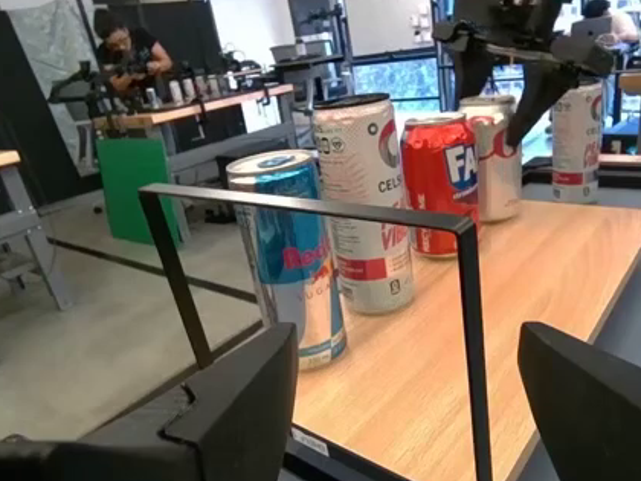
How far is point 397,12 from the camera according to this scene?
3.154m

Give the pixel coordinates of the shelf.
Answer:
(481, 330)

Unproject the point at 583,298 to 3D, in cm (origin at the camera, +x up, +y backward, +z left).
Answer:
(-4.3, -35.0, -19.6)

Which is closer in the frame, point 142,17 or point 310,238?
point 310,238

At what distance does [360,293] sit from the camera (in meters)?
0.388

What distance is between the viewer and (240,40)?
4.371m

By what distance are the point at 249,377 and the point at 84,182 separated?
4381 mm

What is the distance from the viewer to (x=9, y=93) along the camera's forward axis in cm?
366.4

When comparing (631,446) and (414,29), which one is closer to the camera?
(631,446)

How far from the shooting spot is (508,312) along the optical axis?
354 mm

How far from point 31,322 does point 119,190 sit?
96.8 cm

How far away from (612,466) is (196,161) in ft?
10.706

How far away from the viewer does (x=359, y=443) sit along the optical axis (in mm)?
264

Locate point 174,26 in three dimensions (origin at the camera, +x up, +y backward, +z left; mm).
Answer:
(1636, -3930, 1106)

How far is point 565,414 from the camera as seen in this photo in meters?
0.081

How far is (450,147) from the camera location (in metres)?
0.408

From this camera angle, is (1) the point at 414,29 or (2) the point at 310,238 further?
(1) the point at 414,29

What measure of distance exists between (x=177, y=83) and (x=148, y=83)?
0.532 feet
